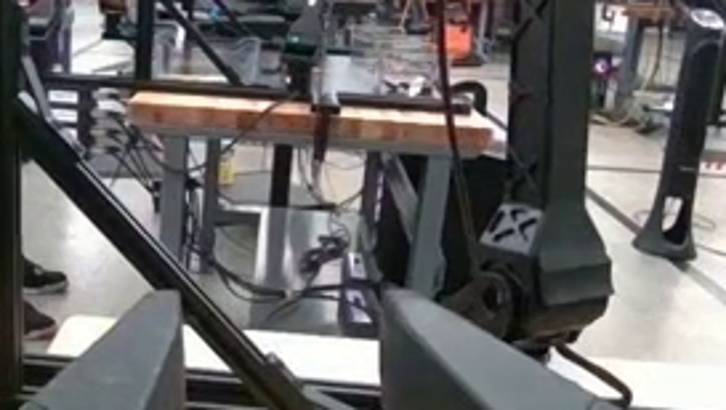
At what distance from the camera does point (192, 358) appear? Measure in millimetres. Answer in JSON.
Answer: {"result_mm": 670}
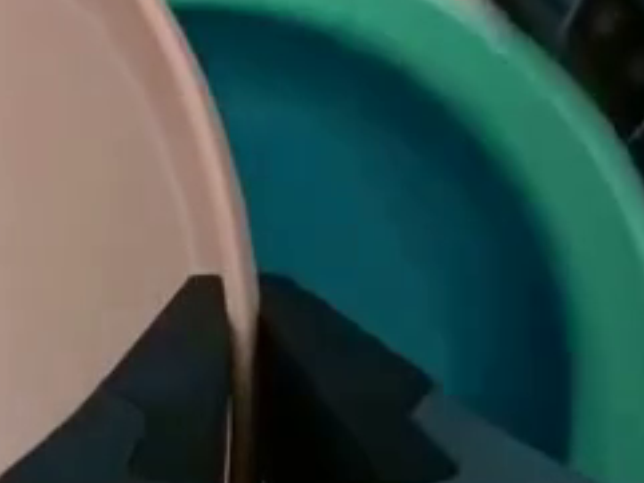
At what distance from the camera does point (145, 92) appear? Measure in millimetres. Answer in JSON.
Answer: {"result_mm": 121}
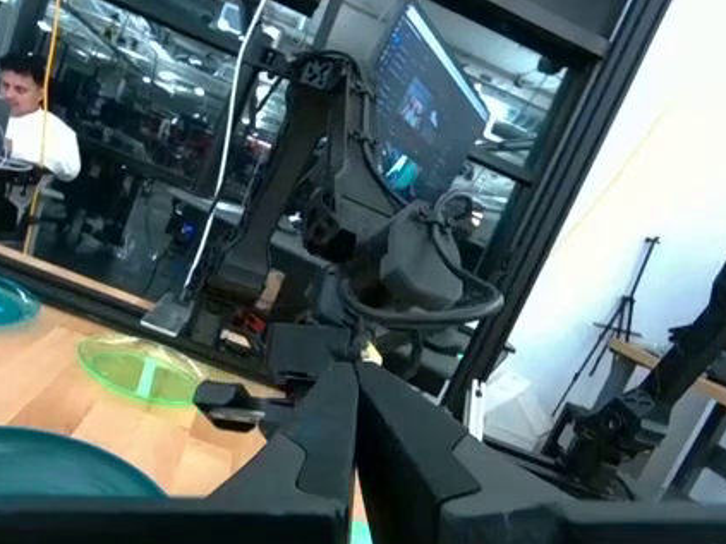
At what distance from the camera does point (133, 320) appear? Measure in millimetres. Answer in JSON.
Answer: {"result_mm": 702}
